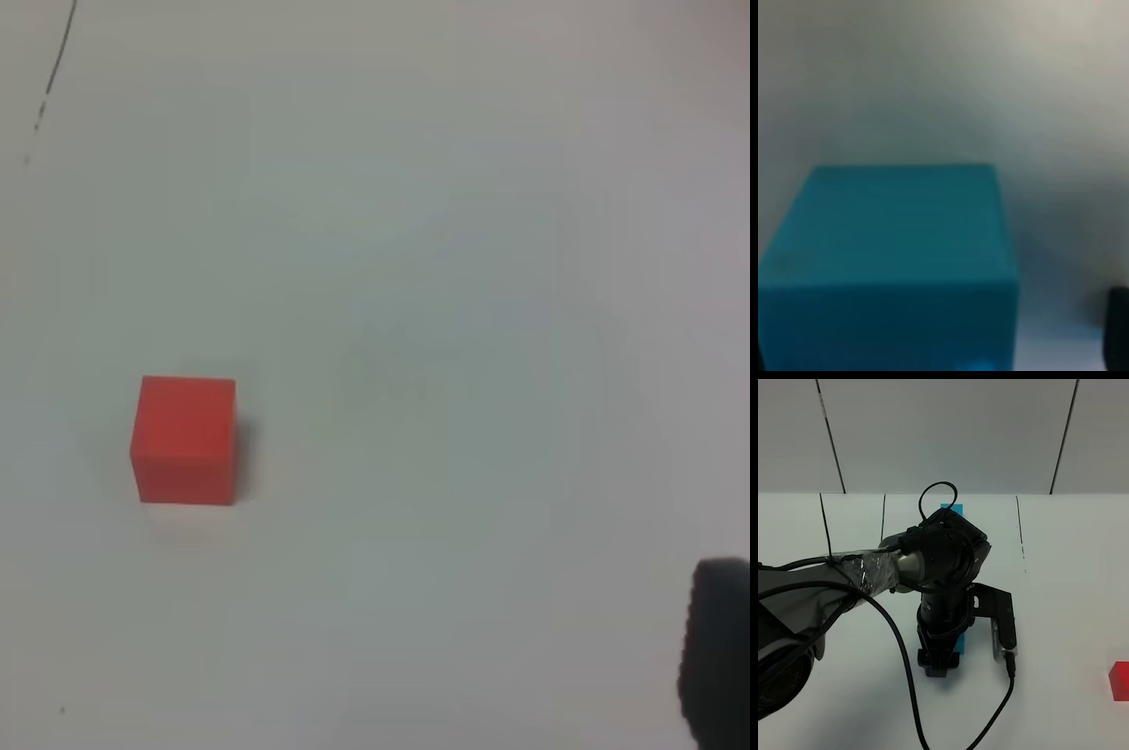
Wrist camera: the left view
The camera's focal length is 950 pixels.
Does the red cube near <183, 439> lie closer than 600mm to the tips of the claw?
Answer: yes
